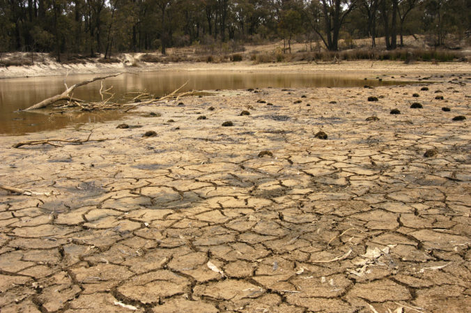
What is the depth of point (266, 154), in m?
4.973
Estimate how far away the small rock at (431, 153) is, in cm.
465.6
